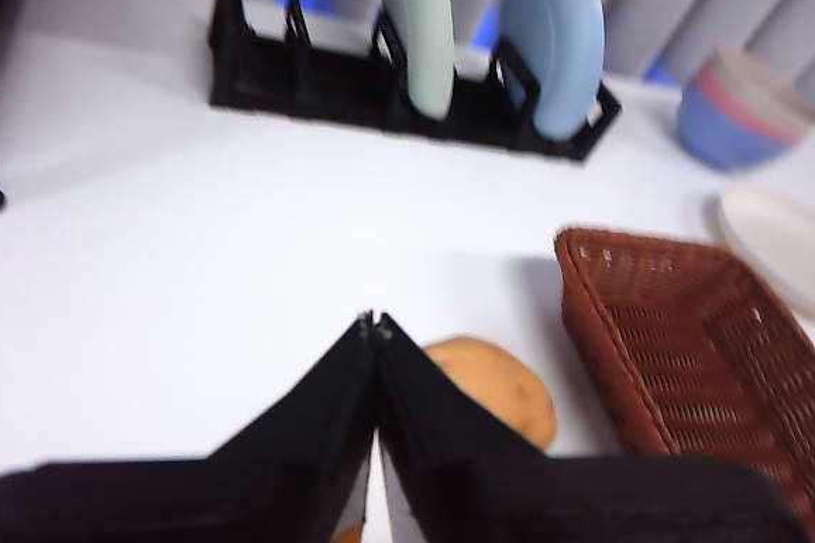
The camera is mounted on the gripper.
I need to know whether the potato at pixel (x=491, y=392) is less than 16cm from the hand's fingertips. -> No.
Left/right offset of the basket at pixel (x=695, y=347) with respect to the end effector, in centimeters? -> 24.1cm right.
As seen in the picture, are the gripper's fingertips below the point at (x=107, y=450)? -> No.
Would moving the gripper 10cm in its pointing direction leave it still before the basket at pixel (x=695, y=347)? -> Yes.
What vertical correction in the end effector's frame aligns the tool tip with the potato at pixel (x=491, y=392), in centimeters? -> 14.4cm down.
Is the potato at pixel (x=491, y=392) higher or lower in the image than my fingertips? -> Lower.
